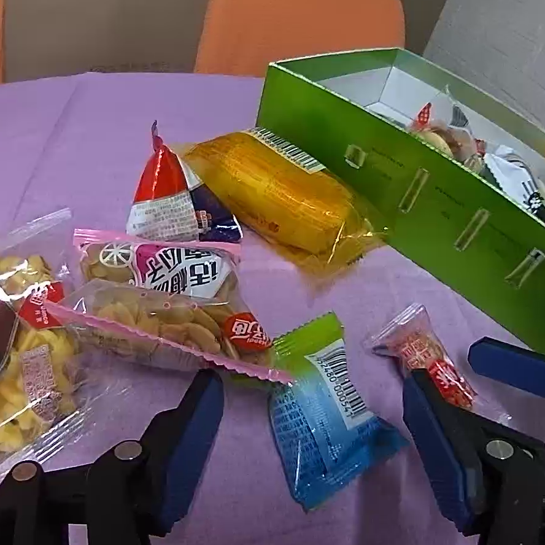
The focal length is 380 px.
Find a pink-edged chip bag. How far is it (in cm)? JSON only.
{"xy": [165, 302], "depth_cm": 11.5}
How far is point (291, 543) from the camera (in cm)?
10.9
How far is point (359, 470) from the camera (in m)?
0.12
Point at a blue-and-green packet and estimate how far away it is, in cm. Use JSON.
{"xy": [331, 418], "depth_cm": 12.6}
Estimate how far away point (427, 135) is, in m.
0.20
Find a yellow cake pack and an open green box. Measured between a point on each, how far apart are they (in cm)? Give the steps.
Yellow cake pack: at (275, 197), depth ~ 17.5 cm
Open green box: at (435, 210), depth ~ 19.0 cm
Difference across the image ~ 8.2 cm
Depth difference = 19.0 - 17.5 = 1.5 cm
Straight-line distance = sqrt(difference across the image**2 + depth difference**2) = sqrt(8.2**2 + 1.5**2) = 8.3 cm
